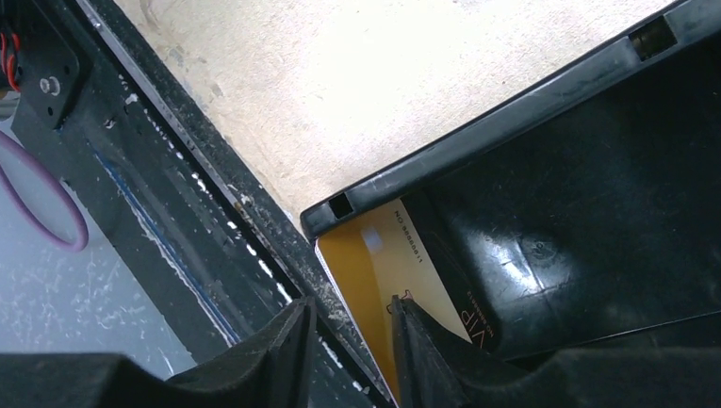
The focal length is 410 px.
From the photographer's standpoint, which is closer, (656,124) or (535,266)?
(656,124)

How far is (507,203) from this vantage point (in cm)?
18.4

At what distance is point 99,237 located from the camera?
12.59 inches

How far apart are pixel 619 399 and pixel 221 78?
0.25 metres

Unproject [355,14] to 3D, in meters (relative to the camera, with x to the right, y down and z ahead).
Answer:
(-0.002, -0.090, 0.197)

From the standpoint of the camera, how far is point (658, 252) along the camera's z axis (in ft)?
0.55

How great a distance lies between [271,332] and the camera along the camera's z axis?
10.3cm

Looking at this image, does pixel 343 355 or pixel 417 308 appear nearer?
pixel 417 308

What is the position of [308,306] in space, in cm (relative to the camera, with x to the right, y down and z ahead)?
(-1.7, 3.4, 13.4)

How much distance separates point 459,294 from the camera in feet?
0.64

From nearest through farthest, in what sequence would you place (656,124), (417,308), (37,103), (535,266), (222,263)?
(417,308)
(656,124)
(535,266)
(222,263)
(37,103)

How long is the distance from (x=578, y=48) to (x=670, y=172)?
0.06 metres

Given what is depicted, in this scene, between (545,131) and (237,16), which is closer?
(545,131)

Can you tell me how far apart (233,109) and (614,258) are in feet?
0.69

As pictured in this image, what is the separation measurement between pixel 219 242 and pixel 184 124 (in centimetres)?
7.9

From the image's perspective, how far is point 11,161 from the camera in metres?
0.35

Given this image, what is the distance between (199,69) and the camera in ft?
0.81

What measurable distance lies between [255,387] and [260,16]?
0.666ft

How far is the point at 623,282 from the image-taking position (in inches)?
6.86

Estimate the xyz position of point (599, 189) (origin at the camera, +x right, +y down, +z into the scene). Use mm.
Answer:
(99, -6, 169)

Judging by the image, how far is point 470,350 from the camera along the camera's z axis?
0.09 meters

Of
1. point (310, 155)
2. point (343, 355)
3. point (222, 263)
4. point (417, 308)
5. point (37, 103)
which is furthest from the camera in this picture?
point (37, 103)

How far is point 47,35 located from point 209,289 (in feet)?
0.69
